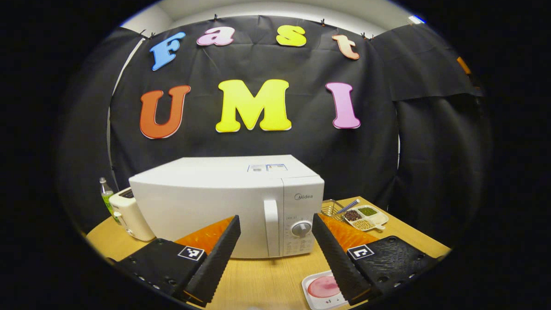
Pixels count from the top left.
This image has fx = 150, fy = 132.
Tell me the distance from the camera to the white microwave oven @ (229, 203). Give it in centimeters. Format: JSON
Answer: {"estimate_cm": 22}
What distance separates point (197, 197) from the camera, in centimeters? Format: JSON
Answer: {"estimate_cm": 21}
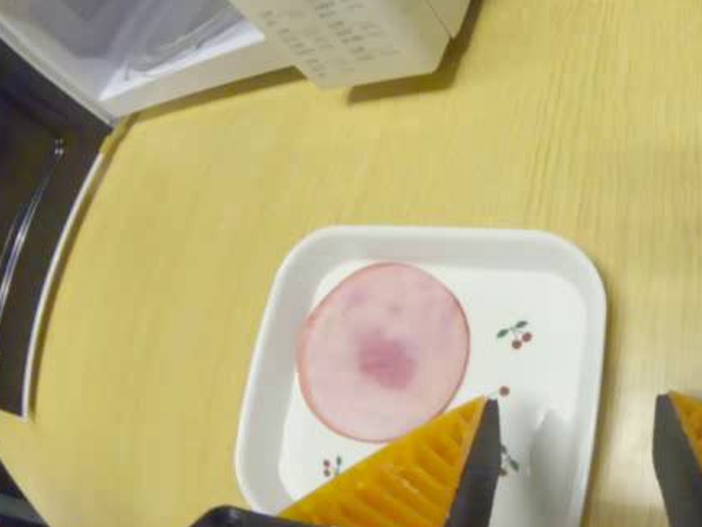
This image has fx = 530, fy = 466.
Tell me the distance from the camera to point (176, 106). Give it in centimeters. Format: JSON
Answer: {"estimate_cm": 47}
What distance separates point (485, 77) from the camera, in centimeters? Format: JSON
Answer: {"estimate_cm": 25}
